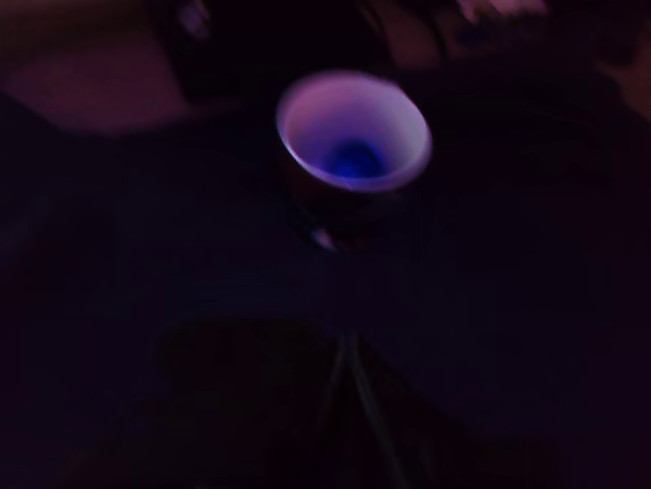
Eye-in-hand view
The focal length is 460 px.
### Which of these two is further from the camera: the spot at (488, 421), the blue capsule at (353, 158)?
It's the blue capsule at (353, 158).

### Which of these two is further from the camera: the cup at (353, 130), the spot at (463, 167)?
It's the spot at (463, 167).

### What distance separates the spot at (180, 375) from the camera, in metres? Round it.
That's 0.24m.

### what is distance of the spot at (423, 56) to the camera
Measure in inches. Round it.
Its depth is about 16in.

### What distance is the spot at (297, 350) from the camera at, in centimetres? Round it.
26cm.

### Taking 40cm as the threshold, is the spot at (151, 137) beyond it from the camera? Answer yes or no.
No.

